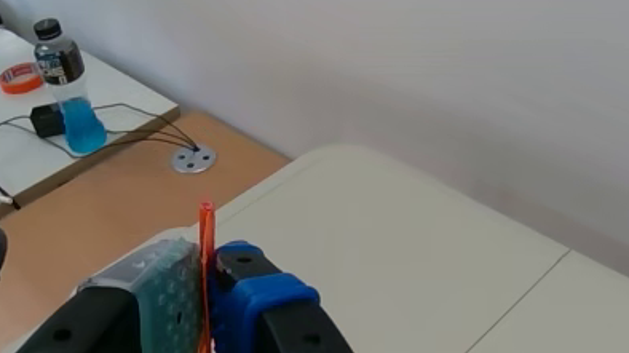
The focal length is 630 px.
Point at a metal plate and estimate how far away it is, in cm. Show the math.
Location: (187, 162)
Edges: (172, 165), (216, 153)
Size in the image = √((216 - 172)² + (165 - 153)²) = 46 px
Physical size ≈ 7.5 cm
Depth = focal length × physical size / size in the image = 630 × 7.5 / 46 = 102.7 cm
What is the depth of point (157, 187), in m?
1.01
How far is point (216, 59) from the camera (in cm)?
102.5
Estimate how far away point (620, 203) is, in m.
0.62
